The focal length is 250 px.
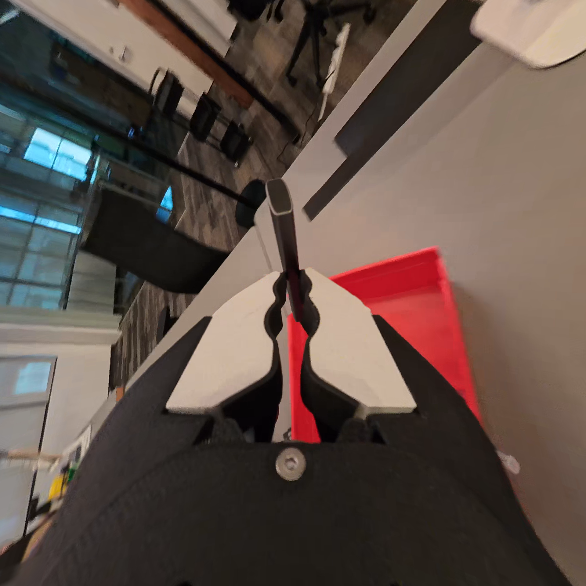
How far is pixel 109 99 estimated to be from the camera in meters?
3.940

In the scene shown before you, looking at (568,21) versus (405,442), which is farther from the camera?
(568,21)

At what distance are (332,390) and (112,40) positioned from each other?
421.6 cm

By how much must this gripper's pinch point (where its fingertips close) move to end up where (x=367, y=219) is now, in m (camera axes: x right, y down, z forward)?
(0.127, -0.115, 0.281)

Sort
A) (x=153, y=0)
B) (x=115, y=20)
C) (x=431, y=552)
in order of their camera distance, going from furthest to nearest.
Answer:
(x=115, y=20) > (x=153, y=0) > (x=431, y=552)

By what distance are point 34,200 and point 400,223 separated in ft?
22.162

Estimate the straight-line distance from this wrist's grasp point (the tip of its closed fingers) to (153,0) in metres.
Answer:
1.880

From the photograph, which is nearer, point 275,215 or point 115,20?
point 275,215

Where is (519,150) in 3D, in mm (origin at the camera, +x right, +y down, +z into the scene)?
(268, -169, 291)

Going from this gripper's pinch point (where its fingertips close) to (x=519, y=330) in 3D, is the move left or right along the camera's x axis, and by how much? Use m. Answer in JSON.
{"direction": "right", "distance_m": 0.244}

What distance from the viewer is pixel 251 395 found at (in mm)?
67

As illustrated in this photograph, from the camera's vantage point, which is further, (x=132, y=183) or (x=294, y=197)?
(x=132, y=183)

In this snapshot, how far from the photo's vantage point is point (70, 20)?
243.2cm

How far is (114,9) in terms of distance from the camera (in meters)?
2.472

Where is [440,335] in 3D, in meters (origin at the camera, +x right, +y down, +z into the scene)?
(0.189, 0.055, 0.314)

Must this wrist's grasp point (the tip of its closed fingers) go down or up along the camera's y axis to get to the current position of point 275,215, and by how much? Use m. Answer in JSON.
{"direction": "up", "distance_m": 0.021}

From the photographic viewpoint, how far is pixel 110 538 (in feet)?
0.132

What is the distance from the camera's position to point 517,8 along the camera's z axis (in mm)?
312

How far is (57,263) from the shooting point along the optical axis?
462.9 centimetres

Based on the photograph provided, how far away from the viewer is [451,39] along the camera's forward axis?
0.370 meters

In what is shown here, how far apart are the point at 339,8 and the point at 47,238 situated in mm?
6074

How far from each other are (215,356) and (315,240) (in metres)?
0.449

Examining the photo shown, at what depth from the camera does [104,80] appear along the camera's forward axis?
3.710 metres

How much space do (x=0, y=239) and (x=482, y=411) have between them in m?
6.693

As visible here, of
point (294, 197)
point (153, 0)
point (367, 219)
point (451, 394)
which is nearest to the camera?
point (451, 394)

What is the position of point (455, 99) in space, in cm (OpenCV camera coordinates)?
(23.3, -27.8, 35.2)

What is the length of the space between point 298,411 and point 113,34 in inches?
162.75
